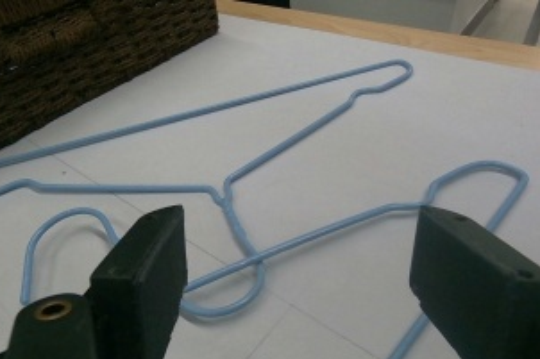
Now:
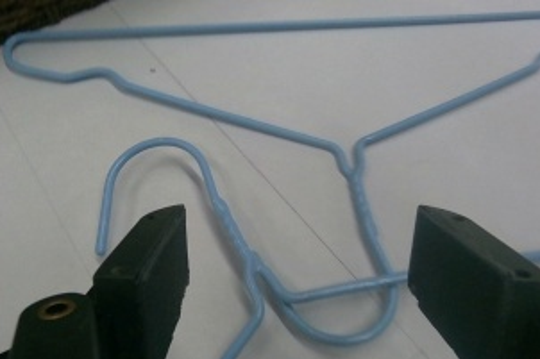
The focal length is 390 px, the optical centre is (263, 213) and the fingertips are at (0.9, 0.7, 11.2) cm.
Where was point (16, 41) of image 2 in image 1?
out of view
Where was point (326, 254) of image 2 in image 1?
[209, 259]
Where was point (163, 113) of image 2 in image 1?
[74, 199]
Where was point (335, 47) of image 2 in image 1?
[202, 125]
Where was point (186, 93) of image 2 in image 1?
[91, 181]
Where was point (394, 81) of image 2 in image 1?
[248, 136]
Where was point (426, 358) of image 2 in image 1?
[297, 309]
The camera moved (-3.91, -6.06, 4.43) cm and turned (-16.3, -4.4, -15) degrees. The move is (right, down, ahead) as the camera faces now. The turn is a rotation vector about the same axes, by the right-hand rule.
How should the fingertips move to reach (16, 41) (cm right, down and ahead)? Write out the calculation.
Match in image 1: out of view, so can't triangulate
Depth by eye ≈ 24.0 cm
Right of the camera ≈ -15.4 cm
Down from the camera ≈ -10.7 cm
Offset = (right, down, depth) − fingertips = (-15.4, -10.7, 24.0) − (0.9, 0.7, 11.2) = (-16.3, -11.4, 12.8) cm
Between the fingers? no
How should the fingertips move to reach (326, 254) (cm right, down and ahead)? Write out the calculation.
Match in image 1: (209, 259)
Lens distortion: small
With the camera's turn undone = (209, 259) rotated by (16.3, 4.4, 15) degrees = (243, 137)
Parallax in y = 137 − 254 = -117 px
Pixels from centre = 137 − 213 = -76 px
Depth = (focal length × move down − pixels from centre × move ahead) ÷ parallax = (390 × (-6.06) − (-76) × 4.43) ÷ (-117) = (-2363.4 − (-336.68)) ÷ (-117) = -2026.72 ÷ (-117) = 17.3 cm
Right of the camera = (x − centre x) × depth ÷ focal length = (326 − 263) × 17.3 ÷ 390 = 2.8 cm
Down from the camera = (y − centre y) × depth ÷ focal length = (254 − 213) × 17.3 ÷ 390 = 1.8 cm
Offset = (right, down, depth) − fingertips = (2.8, 1.8, 17.3) − (0.9, 0.7, 11.2) = (1.9, 1.1, 6.1) cm
Between the fingers? no
